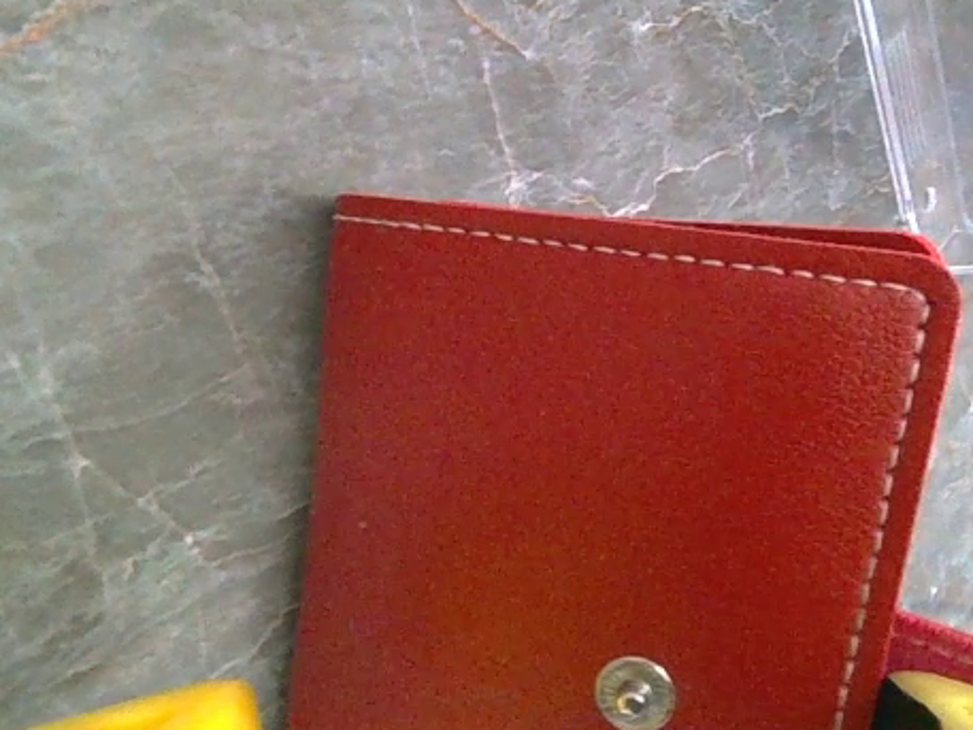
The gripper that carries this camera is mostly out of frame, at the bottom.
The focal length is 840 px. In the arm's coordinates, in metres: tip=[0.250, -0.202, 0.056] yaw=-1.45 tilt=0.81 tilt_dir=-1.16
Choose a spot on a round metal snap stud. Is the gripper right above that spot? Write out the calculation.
Round metal snap stud: pixel (631, 694)
Where the gripper would land: (518, 693)
Offset right in the image ~ 0.007 m
Offset up in the image ~ 0.001 m
Image right, in the arm's axes = (cos(yaw), sin(yaw)) = (cos(-1.45), sin(-1.45)) = (0.121, -0.993)
Image up, in the arm's axes = (-sin(yaw), cos(yaw)) = (0.993, 0.121)
Move = offset right * image right + offset up * image up = 0.007 * (0.121, -0.993) + 0.001 * (0.993, 0.121) = (0.002, -0.007) m
New position = tip + move = (0.250, -0.202) + (0.002, -0.007) = (0.252, -0.209) m
Length of the move = sqrt(0.002**2 + (-0.007)**2) = 0.007 m
Lined up (within 0.02 m)? 0.007 < 0.02, so yes
